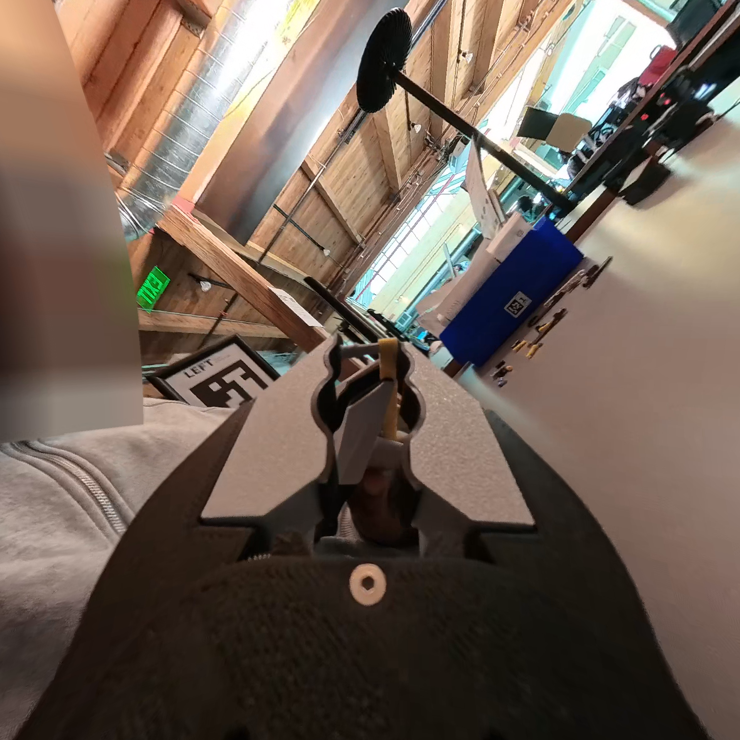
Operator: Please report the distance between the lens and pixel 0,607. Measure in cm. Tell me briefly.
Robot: It's about 13.2 cm away.
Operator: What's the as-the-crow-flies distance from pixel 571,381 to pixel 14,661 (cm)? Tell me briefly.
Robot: My estimate is 35.4 cm.
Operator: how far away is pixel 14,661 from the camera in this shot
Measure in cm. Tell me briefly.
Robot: Maybe 12.3 cm.
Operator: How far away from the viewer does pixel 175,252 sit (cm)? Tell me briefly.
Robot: 323.2 cm.
